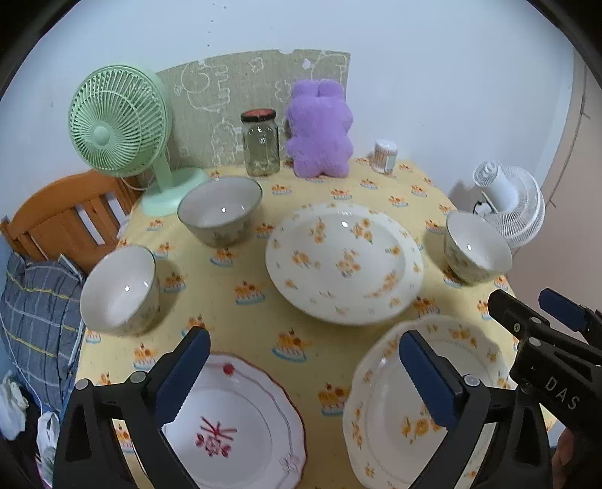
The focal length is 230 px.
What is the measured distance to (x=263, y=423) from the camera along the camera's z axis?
0.181 meters

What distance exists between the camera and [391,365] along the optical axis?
19.8cm

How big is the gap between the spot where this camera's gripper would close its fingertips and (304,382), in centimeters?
12.4

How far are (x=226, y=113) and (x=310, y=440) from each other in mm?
595

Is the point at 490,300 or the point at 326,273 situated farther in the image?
the point at 326,273

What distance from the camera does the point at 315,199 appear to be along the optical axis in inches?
16.33

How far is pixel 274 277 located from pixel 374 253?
0.496 ft

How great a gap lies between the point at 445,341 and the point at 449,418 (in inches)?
8.10

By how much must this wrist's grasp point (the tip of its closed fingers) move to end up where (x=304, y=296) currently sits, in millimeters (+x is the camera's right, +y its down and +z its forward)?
(2, 2, 117)

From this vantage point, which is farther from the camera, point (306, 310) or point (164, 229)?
point (164, 229)

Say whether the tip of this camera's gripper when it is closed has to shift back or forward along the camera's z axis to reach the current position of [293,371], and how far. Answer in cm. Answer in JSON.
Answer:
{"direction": "forward", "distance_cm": 9.4}

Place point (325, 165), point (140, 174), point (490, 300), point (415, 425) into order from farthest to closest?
point (140, 174)
point (325, 165)
point (415, 425)
point (490, 300)

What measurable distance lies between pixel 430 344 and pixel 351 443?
0.460 ft

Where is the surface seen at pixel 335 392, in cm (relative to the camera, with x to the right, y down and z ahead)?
(3.2, 13.3, 20.9)

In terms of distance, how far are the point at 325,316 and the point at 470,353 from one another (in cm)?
18.8

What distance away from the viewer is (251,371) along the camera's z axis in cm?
19.4

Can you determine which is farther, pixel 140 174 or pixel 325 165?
pixel 140 174

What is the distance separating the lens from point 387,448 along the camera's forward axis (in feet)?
0.513

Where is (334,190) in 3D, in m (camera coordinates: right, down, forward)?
(0.060, -0.141, 0.435)

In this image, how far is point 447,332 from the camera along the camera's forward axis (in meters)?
0.220

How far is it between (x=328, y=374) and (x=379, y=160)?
46.4 cm

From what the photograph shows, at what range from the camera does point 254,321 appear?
262 mm

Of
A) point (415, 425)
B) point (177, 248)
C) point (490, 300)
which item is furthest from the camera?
point (177, 248)

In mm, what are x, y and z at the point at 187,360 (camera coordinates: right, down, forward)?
(-49, 41, 83)

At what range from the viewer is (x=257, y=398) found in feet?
0.617

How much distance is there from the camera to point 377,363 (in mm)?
191

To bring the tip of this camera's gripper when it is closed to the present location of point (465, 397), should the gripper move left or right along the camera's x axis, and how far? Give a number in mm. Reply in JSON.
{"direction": "right", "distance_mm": 57}
